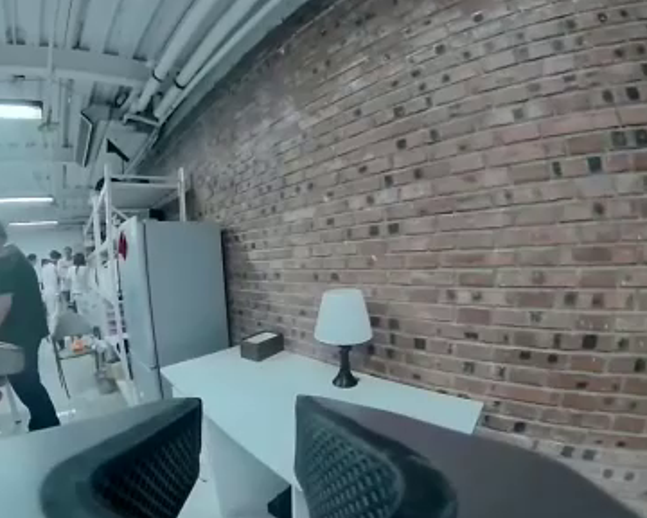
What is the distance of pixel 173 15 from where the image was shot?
1.26 m

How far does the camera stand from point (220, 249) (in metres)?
1.60

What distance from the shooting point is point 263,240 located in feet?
4.79

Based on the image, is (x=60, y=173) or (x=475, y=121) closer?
(x=475, y=121)

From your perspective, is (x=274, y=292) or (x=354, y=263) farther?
(x=274, y=292)

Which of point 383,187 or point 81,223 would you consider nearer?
point 383,187

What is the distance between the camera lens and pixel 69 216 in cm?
344.3

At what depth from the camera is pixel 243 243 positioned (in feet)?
5.16

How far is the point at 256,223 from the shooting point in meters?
1.49

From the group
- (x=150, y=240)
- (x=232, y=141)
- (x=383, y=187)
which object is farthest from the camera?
(x=232, y=141)

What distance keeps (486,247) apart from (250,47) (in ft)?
5.44

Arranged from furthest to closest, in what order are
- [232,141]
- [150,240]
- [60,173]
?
[60,173] > [232,141] > [150,240]

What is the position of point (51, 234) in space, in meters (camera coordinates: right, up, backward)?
(-4.640, 0.462, -3.217)

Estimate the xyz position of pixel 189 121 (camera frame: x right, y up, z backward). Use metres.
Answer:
(-1.061, 1.170, -1.935)

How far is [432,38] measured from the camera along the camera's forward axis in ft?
2.70

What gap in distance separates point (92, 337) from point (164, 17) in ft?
9.56

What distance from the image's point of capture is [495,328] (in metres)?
0.81

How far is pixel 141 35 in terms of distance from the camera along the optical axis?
4.343 feet

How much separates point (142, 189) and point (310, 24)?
162.5cm

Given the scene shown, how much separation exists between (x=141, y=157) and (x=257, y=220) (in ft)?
6.91

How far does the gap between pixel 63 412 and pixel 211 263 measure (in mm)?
2001

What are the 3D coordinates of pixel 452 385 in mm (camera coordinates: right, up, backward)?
(458, -426, -892)

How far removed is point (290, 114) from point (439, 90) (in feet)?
2.34
